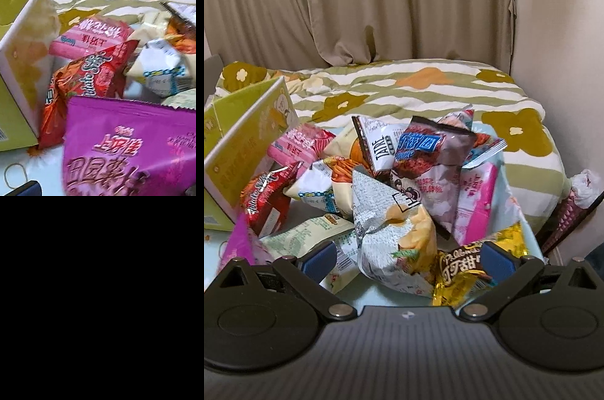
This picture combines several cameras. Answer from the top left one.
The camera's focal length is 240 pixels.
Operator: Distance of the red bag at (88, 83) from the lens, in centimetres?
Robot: 22.1 centimetres.
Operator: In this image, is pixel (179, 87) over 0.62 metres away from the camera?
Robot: No.
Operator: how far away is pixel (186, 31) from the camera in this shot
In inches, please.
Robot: 11.5 inches.
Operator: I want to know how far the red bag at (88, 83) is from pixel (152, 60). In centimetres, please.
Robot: 7.3 centimetres.
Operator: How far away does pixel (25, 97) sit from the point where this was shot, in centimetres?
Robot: 23.8 centimetres.
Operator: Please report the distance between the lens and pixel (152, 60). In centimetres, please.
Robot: 24.6 centimetres.
